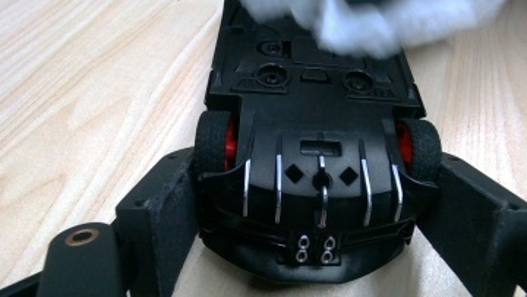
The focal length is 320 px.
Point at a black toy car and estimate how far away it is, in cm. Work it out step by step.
Location: (316, 152)
Edges: (198, 123), (435, 175)
Span in the image = √((435 − 198)² + (175 − 123)²) = 243 px
Real span ≈ 6.0 cm
Distance from the camera = focal length × real span / span in the image = 320 × 6.0 / 243 = 7.9 cm
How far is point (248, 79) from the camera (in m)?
0.087
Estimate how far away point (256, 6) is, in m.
0.100
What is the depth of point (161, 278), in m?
0.065
